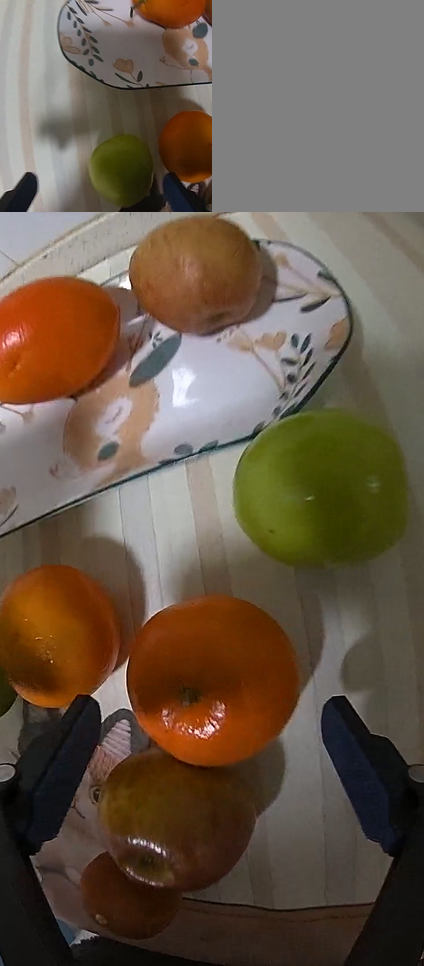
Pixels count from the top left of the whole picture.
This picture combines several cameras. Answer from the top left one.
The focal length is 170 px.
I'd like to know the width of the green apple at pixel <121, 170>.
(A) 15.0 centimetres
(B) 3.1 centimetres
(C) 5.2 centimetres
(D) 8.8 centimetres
C
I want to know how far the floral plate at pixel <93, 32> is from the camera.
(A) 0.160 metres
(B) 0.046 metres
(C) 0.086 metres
A
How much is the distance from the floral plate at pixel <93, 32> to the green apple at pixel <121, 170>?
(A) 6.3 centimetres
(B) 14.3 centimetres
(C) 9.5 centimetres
B
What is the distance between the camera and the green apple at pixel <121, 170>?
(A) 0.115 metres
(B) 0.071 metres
A
